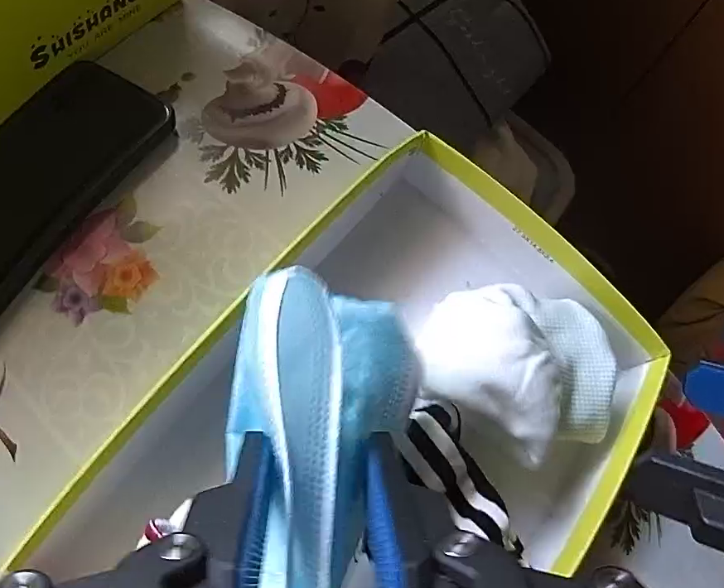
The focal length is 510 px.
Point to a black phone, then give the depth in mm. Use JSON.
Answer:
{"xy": [17, 210], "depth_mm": 183}

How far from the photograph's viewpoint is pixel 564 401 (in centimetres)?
17.8

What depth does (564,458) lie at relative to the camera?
203 mm

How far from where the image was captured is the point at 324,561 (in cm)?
11.0

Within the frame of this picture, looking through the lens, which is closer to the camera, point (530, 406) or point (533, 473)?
point (530, 406)

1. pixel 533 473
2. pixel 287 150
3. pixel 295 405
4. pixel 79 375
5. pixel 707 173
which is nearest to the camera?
pixel 295 405

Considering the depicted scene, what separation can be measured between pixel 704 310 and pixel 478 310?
0.810 meters

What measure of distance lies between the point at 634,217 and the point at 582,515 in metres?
0.869

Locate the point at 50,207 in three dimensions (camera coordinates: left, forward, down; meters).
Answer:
(0.133, 0.187, -0.039)

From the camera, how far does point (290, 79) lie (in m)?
0.250

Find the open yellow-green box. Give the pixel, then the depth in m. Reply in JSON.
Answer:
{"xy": [436, 226], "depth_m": 0.229}

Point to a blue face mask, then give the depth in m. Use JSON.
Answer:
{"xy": [307, 359], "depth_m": 0.120}

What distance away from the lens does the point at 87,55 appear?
22.3 centimetres

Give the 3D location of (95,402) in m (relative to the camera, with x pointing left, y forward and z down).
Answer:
(0.101, 0.173, 0.041)

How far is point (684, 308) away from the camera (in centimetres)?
79.1

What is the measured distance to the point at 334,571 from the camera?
4.44 inches

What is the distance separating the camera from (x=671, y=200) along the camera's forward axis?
0.802m

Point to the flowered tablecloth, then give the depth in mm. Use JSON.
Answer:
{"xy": [166, 227], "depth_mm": 206}

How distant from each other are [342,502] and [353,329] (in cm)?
4.3

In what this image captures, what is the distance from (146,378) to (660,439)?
0.809ft

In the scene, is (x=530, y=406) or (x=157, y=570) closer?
(x=157, y=570)
